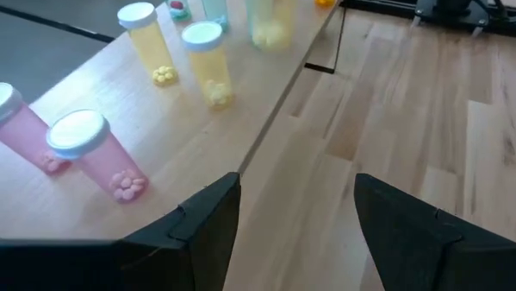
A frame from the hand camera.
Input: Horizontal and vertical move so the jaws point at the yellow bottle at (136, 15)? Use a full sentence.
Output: To point right at the yellow bottle at (136, 15), I need to shift 0.113 m left and 0.070 m up.
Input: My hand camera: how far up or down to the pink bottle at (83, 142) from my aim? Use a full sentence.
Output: From the hand camera's perspective, the pink bottle at (83, 142) is offset from the gripper centerline by 0.009 m up.
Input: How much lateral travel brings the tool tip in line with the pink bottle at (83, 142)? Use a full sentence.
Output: The left-right offset of the pink bottle at (83, 142) with respect to the end effector is 0.101 m left.
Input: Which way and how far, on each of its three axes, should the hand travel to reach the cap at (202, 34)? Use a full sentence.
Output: In the end effector's own frame, reaching the cap at (202, 34) takes a move of 0.059 m left, 0.056 m up and 0.095 m forward.
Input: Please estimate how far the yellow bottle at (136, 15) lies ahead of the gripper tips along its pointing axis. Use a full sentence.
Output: Projected onto the approach axis, the distance from the fingertips to the yellow bottle at (136, 15) comes to 0.122 m.
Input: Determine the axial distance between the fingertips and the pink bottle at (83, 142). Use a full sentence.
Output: In the gripper's forward direction, the gap from the tips to the pink bottle at (83, 142) measures 0.024 m.
